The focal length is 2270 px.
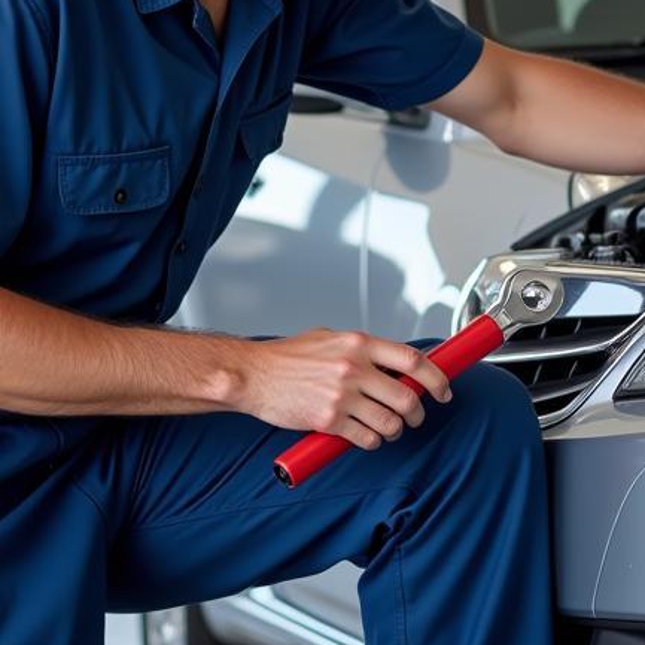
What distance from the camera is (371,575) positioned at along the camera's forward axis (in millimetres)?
2250

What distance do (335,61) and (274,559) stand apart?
656 mm

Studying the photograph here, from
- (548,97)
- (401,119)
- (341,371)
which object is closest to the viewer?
(341,371)

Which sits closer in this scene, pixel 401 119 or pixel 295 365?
pixel 295 365

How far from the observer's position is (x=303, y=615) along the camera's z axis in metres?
3.20

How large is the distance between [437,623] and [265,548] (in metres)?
0.21

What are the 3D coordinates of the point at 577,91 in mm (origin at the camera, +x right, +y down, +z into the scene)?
(303, -274, 2683)

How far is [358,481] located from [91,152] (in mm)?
412

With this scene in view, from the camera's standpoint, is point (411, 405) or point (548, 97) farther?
point (548, 97)

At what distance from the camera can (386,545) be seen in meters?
2.24

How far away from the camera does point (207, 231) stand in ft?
7.93

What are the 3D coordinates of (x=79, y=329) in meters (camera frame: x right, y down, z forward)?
(-0.22, 0.01, 2.09)

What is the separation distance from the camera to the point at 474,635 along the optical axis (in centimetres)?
215

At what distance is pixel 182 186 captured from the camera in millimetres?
2298

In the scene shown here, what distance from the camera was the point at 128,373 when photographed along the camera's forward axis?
82.2 inches

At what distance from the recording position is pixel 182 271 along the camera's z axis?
2382mm

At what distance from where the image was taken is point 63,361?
2076mm

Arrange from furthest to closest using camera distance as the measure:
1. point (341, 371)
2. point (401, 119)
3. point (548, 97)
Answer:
point (401, 119) → point (548, 97) → point (341, 371)

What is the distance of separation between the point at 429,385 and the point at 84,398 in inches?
12.5

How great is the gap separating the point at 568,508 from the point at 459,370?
17 centimetres

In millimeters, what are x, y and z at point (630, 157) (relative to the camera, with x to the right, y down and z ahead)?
(363, -194, 2659)

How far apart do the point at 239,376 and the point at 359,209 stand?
3.59 ft
